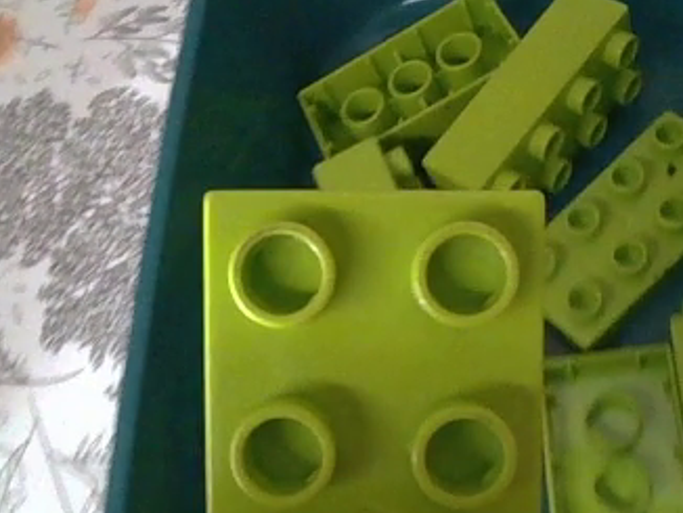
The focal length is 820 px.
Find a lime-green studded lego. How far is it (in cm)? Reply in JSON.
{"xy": [373, 438], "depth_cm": 7.5}
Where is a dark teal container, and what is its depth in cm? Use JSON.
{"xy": [153, 415], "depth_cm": 18.3}
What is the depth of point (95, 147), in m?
0.312
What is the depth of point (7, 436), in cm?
27.6
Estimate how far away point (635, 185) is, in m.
0.208
